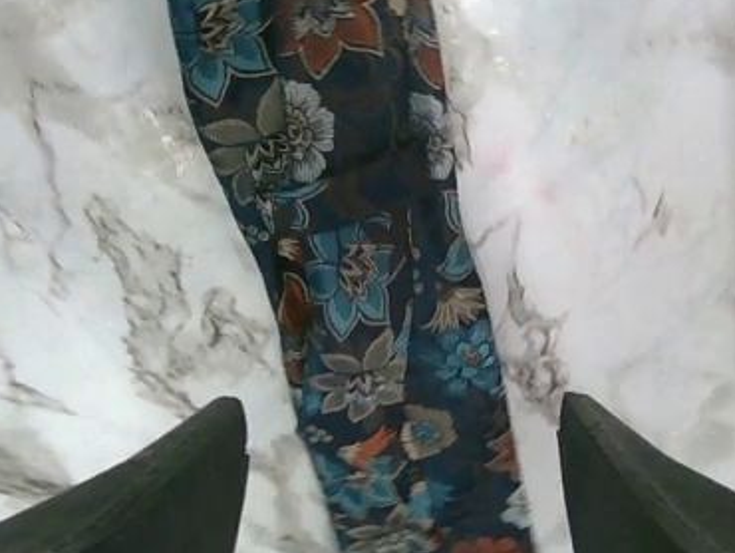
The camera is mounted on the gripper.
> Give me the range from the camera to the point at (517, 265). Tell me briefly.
Roughly 240 millimeters.
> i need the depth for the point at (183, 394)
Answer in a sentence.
I'd say 249 millimeters.
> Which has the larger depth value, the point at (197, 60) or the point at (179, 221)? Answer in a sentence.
The point at (179, 221) is deeper.
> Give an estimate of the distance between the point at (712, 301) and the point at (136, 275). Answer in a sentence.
That's roughly 186 millimeters.
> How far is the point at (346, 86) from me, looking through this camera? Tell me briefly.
Around 192 millimeters.
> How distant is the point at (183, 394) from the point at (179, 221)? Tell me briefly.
Looks like 61 millimeters.
